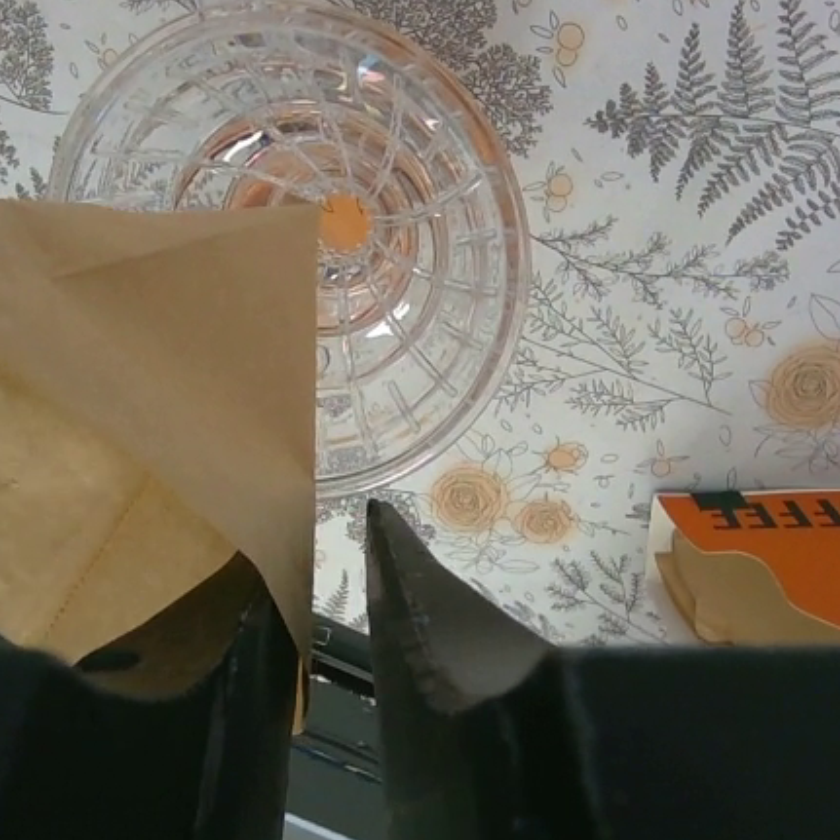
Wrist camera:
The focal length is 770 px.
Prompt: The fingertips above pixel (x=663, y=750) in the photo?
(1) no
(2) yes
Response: 2

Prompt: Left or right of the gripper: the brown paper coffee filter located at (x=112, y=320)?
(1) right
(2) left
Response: 2

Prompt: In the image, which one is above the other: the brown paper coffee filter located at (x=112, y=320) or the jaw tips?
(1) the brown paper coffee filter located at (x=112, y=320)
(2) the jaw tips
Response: 1

